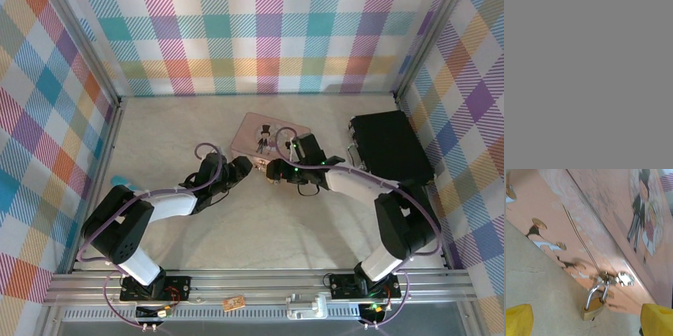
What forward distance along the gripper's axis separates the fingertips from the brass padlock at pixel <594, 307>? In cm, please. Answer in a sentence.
It's 7.8 centimeters.
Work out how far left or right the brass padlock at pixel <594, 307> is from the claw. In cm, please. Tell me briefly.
1.0 centimeters right, more or less.
